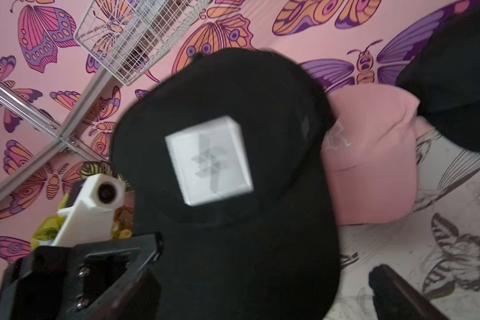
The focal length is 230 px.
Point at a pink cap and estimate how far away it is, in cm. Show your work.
Location: (373, 162)
Edges: (366, 224), (384, 84)
Size in the image = √((384 - 366)² + (224 - 84)²) = 141 px
True size ≈ 18.3 cm
Depth = focal length × true size / size in the image = 230 × 18.3 / 141 = 29.9 cm
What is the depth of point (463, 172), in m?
0.277
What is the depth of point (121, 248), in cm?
18.1
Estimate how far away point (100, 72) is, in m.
0.518
